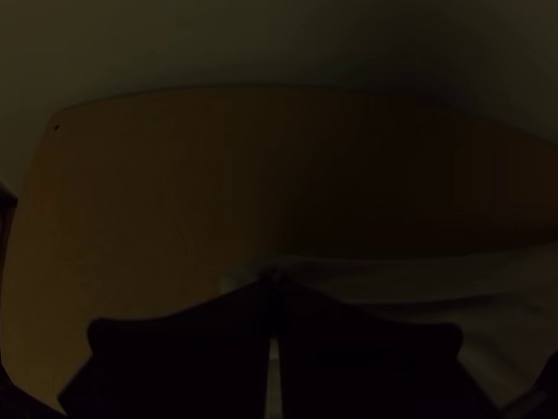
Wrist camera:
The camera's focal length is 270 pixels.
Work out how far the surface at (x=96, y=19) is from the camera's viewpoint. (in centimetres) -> roughly 15.4 centimetres
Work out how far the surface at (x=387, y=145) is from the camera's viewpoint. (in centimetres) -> roughly 21.1 centimetres
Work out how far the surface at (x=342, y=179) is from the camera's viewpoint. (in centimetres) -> roughly 19.6 centimetres
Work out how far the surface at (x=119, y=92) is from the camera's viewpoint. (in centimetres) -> roughly 24.2 centimetres
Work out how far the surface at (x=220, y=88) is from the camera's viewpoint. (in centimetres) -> roughly 23.1 centimetres
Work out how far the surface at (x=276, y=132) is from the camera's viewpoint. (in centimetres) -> roughly 21.1 centimetres
